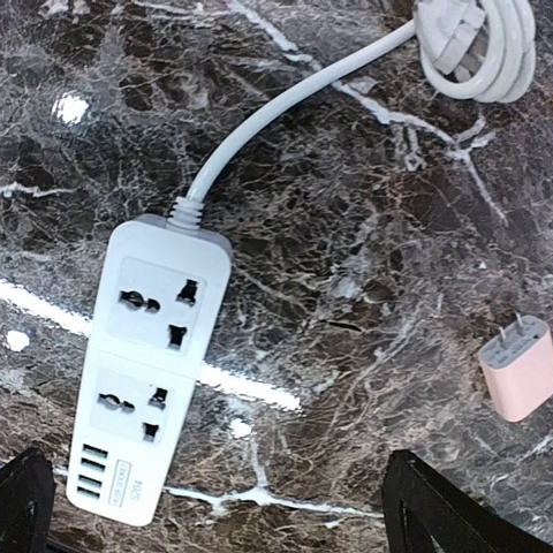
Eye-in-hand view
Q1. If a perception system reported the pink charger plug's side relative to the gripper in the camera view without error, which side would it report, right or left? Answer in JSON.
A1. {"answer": "right"}

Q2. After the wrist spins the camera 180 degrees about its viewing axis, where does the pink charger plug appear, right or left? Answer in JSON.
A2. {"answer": "left"}

